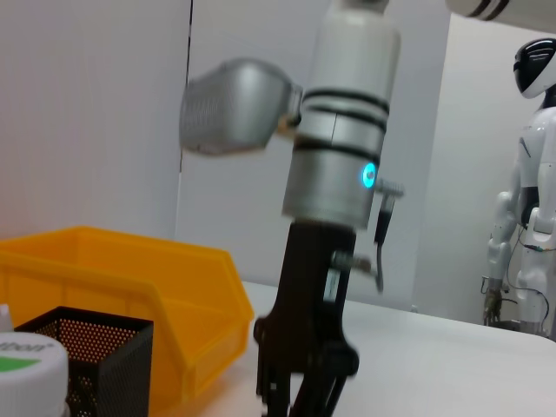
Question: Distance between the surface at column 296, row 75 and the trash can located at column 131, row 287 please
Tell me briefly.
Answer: Approximately 528 mm.

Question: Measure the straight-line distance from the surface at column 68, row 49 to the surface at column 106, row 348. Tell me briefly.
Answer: Straight line: 395 mm.

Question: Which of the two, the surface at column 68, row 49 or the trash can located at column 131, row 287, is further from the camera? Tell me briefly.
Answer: The surface at column 68, row 49 is deeper.

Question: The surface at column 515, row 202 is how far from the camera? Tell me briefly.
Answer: Estimated at 2205 mm.

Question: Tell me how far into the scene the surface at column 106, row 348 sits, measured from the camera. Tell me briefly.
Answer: 362 mm, roughly.

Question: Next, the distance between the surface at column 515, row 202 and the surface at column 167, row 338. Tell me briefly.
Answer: Estimated: 2104 mm.

